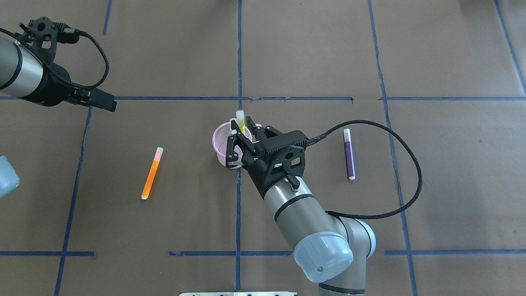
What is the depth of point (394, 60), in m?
0.943
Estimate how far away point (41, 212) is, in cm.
78.6
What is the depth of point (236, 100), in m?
0.894
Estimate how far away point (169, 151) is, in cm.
84.3
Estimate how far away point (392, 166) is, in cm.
83.2
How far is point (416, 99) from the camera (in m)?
0.898
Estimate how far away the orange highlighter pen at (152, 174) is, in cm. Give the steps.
Physical size ~ 13.8 cm
Opposite edges: (143, 200), (161, 147)
Size in the image = sqrt((161 - 143)**2 + (200 - 147)**2) = 56 px
Focal length ~ 330 px
Depth = focal length * physical size / size in the image = 330 * 13.8 / 56 = 81.3 cm
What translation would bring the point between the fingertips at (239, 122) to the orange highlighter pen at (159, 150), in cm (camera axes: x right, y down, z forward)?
-20.8, 6.4, 15.7
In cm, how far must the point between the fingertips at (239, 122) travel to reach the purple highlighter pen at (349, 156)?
32.7
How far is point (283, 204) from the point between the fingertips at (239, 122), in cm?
23.1
